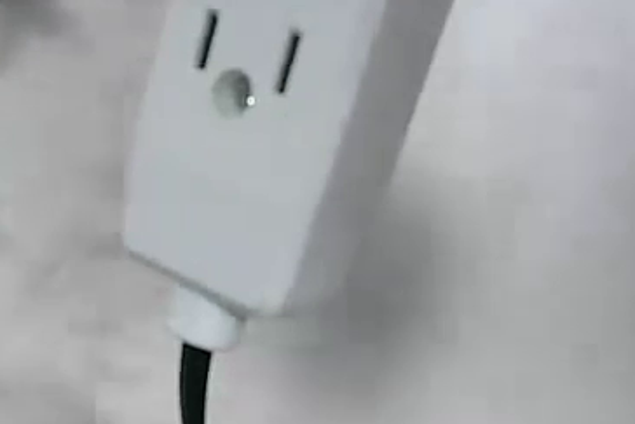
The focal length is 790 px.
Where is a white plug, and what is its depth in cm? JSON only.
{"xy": [311, 6], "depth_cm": 8.9}
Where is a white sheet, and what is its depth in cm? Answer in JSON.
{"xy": [539, 398], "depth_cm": 19.0}
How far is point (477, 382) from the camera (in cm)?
18.9
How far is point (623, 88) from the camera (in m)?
0.164
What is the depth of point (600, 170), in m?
0.170
